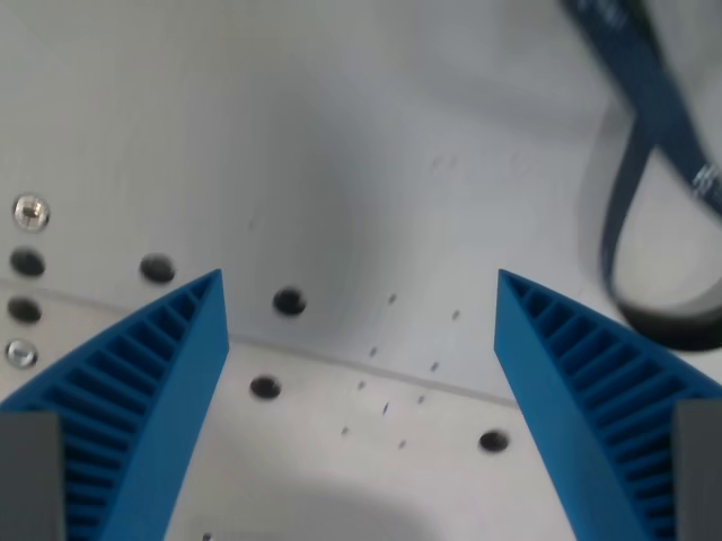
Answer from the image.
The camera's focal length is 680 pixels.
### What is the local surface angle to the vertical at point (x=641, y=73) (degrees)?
82

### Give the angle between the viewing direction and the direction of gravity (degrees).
28

